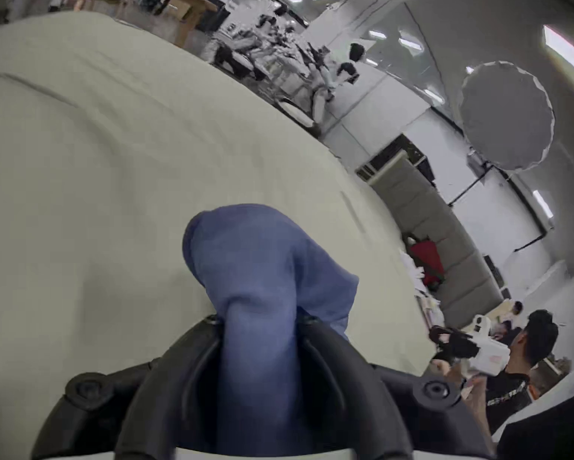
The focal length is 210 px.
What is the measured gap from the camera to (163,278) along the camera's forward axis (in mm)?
162

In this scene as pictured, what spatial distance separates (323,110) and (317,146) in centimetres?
186.1

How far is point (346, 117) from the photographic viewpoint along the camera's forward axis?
325.1 cm

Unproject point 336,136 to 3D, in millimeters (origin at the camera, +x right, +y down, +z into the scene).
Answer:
(883, -1592, 3365)

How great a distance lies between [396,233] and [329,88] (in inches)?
75.43

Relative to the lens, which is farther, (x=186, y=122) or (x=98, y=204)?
(x=186, y=122)

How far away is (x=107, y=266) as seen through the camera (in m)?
0.128

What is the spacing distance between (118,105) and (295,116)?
98.21 inches

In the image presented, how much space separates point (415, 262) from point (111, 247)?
1182 millimetres

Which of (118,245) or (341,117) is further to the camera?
(341,117)

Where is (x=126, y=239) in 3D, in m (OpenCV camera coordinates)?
(-0.142, 0.011, 0.152)

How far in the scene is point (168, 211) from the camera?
20.3 centimetres

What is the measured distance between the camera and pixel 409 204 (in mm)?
1225

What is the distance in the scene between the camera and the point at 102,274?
12.2 centimetres

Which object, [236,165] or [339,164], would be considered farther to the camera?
[339,164]

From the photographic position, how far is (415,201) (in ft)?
3.918

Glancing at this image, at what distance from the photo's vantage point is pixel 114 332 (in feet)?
0.355

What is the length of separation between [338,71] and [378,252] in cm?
242.9

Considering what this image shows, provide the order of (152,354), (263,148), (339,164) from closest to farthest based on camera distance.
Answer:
(152,354)
(263,148)
(339,164)

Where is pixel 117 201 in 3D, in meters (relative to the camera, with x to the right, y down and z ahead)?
(-0.166, -0.026, 0.161)

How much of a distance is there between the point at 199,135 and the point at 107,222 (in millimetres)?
241

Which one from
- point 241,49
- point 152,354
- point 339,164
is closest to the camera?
point 152,354

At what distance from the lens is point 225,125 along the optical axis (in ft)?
1.388
